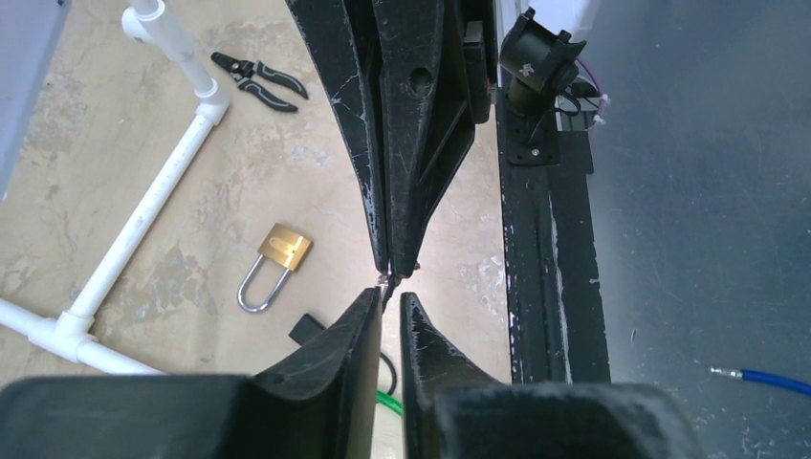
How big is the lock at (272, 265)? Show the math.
Physical size ≈ 11.6 cm
Opposite edges: (245, 310), (294, 232)
Size in the image = √((294 - 245)² + (310 - 232)²) = 92 px
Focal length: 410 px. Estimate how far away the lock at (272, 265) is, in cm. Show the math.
Depth = focal length × physical size / size in the image = 410 × 11.6 / 92 = 51.7 cm
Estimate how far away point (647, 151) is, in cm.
55.6
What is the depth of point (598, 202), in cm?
53.6
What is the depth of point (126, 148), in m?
0.596
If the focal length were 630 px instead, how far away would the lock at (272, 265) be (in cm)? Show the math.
Depth = focal length × physical size / size in the image = 630 × 11.6 / 92 = 79.4 cm
